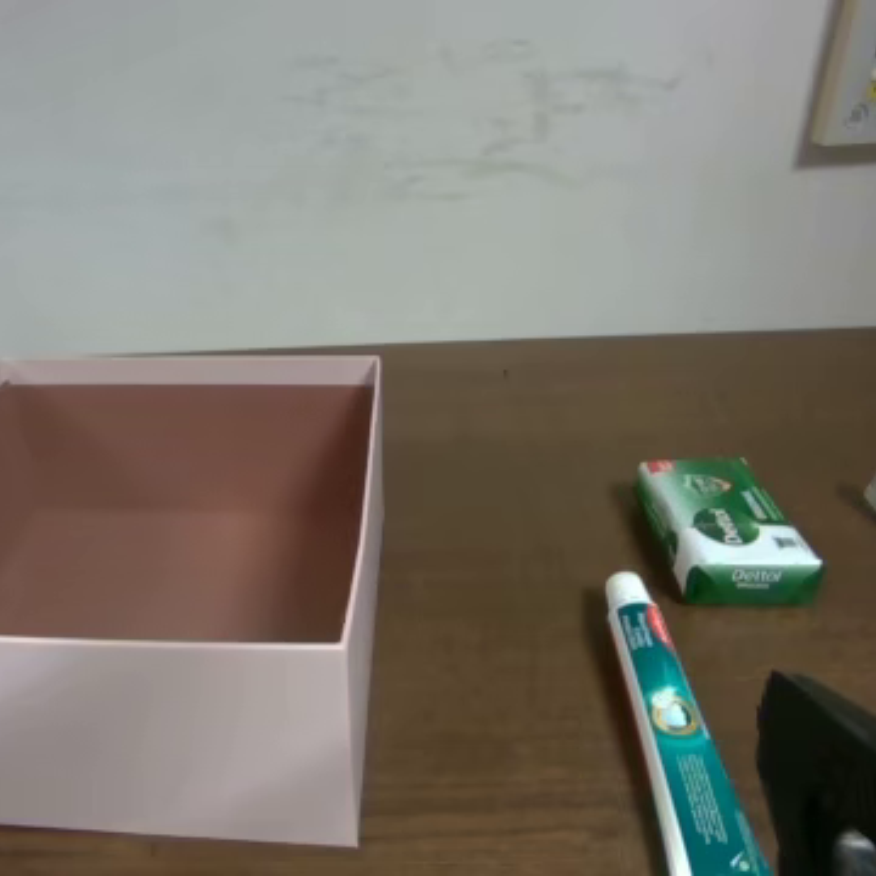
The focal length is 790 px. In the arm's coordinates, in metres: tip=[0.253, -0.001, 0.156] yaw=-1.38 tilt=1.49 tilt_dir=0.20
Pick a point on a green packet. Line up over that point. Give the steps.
Green packet: pixel (743, 558)
Spot straight below the gripper: below the picture
Gap right in the picture ~ 0.168 m
Gap up in the picture ~ 0.208 m
Picture right, in the arm's axes = (cos(yaw), sin(yaw)) = (cos(-1.38), sin(-1.38)) = (0.190, -0.982)
Picture up, in the arm's axes = (-sin(yaw), cos(yaw)) = (0.982, 0.190)
Move = gap right * picture right + gap up * picture up = 0.168 * (0.190, -0.982) + 0.208 * (0.982, 0.190) = (0.236, -0.125) m
Target = tip + move = (0.253, -0.001) + (0.236, -0.125) = (0.489, -0.126) m
Length of the move = sqrt(0.236**2 + (-0.125)**2) = 0.267 m
Lined up to begin with (within 0.02 m)? 0.267 >= 0.02, so no
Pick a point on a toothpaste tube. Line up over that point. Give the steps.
Toothpaste tube: pixel (704, 828)
Spot straight below the gripper: below the picture
Gap right in the picture ~ 0.108 m
Gap up in the picture ~ 0.089 m
Picture right, in the arm's axes = (cos(yaw), sin(yaw)) = (cos(-1.38), sin(-1.38)) = (0.190, -0.982)
Picture up, in the arm's axes = (-sin(yaw), cos(yaw)) = (0.982, 0.190)
Move = gap right * picture right + gap up * picture up = 0.108 * (0.190, -0.982) + 0.089 * (0.982, 0.190) = (0.108, -0.089) m
Target = tip + move = (0.253, -0.001) + (0.108, -0.089) = (0.361, -0.090) m
Length of the move = sqrt(0.108**2 + (-0.089)**2) = 0.140 m
Lined up to begin with (within 0.02 m)? 0.140 >= 0.02, so no
